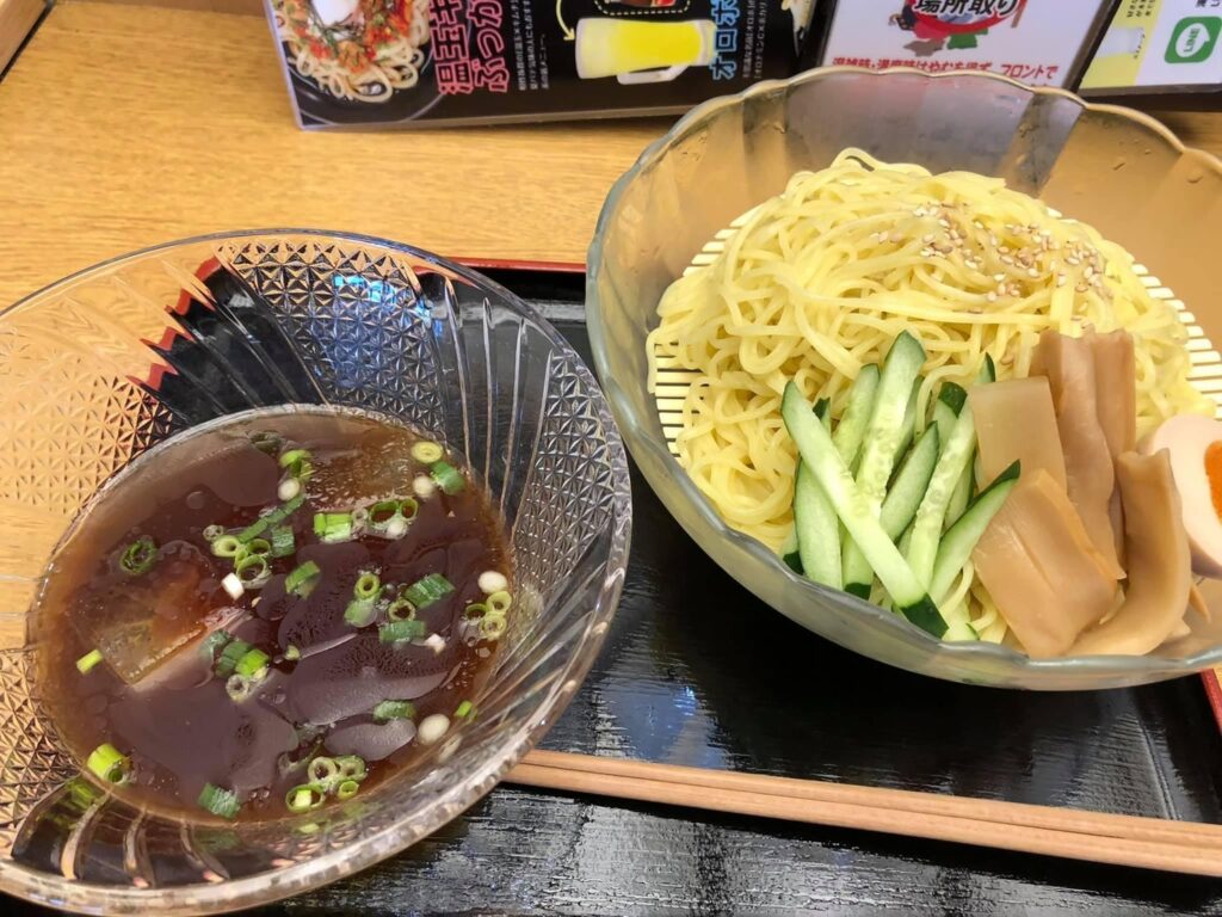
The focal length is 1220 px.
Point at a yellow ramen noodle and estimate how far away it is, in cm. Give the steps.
Position in the image: (877, 291)
Endpoints: (653, 369), (1127, 257)
Span in pixels = √((1127 - 653)² + (369 - 257)²) = 487 px
Real span ≈ 14.6 cm
Distance from the camera = focal length × real span / span in pixels = 1220 × 14.6 / 487 = 36.6 cm
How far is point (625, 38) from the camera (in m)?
0.440
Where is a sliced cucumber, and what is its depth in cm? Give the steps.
Position in the image: (882, 444)
Endpoints: (851, 591), (907, 332)
Span in pixels = √((907 - 851)² + (591 - 332)²) = 265 px
Real span ≈ 7.2 cm
Distance from the camera = focal length × real span / span in pixels = 1220 × 7.2 / 265 = 33.1 cm
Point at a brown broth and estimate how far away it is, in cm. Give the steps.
Position in the image: (271, 619)
Endpoints: (44, 696), (499, 523)
Span in pixels = √((499 - 44)² + (696 - 523)²) = 487 px
Real span ≈ 11.6 cm
Distance from the camera = focal length × real span / span in pixels = 1220 × 11.6 / 487 = 29.1 cm
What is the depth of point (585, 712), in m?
0.319
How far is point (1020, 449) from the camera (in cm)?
32.1
